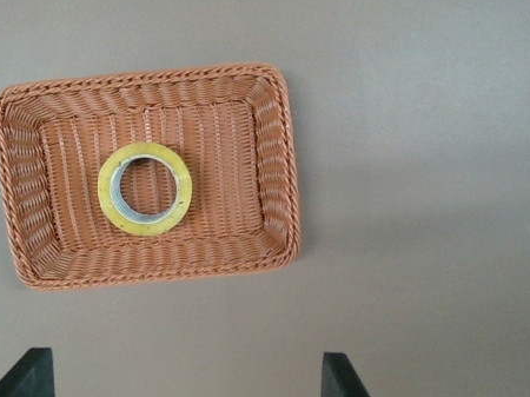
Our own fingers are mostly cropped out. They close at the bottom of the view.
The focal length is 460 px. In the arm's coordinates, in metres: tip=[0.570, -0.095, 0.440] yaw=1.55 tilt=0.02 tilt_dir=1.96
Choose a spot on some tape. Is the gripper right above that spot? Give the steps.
Tape: at (131, 220)
Where the gripper would land: (202, 226)
Error right in the image ≈ -0.083 m
Error up in the image ≈ 0.015 m
Image right, in the arm's axes = (cos(yaw), sin(yaw)) = (cos(1.55), sin(1.55)) = (0.021, 1.000)
Image up, in the arm's axes = (-sin(yaw), cos(yaw)) = (-1.000, 0.021)
Move = error right * image right + error up * image up = -0.083 * (0.021, 1.000) + 0.015 * (-1.000, 0.021) = (-0.017, -0.083) m
New position = tip + move = (0.570, -0.095) + (-0.017, -0.083) = (0.553, -0.178) m
Length of the move = sqrt((-0.017)^2 + (-0.083)^2) = 0.085 m
Lined up (within 0.02 m)? 0.085 >= 0.02, so no
